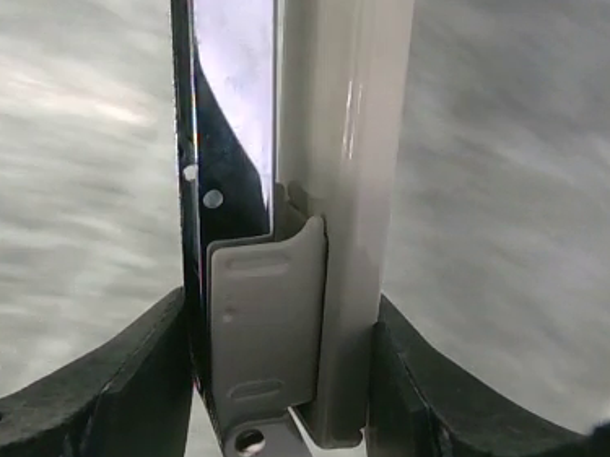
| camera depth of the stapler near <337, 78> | 10.3cm. |
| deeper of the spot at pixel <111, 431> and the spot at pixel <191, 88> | The spot at pixel <191, 88>. |
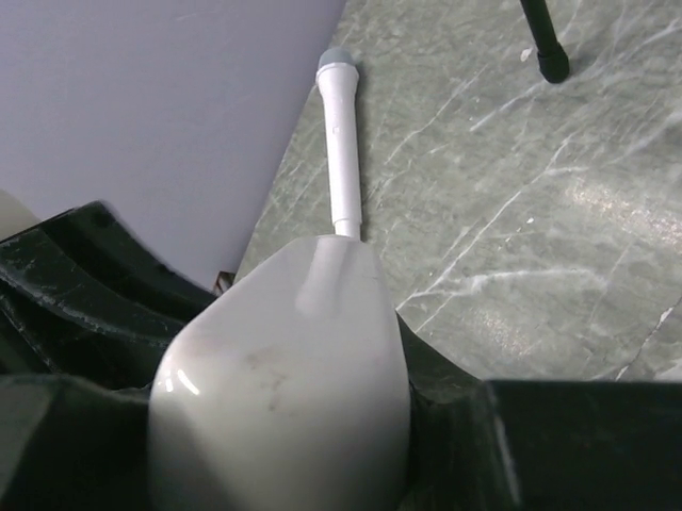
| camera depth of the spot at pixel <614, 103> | 26.7cm. |
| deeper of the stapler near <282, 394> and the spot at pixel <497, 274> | The spot at pixel <497, 274>. |
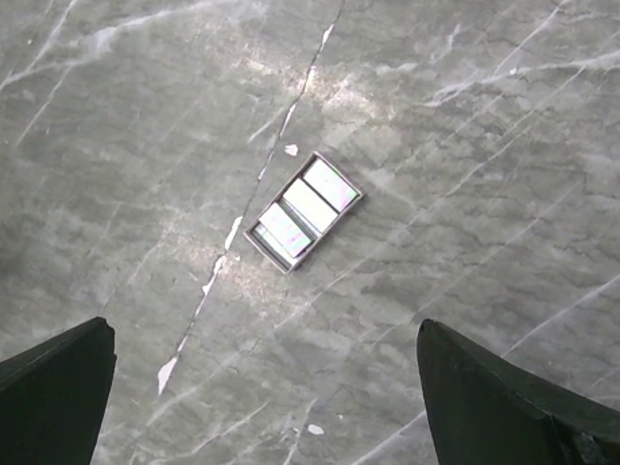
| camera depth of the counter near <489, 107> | 24.4cm. |
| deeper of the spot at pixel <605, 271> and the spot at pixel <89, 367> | The spot at pixel <605, 271>. |
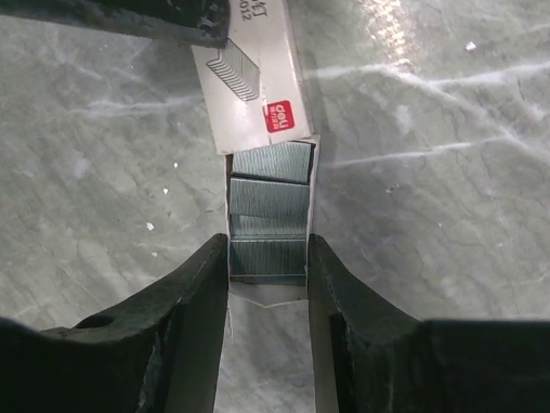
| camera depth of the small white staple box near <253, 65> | 13.1cm. |
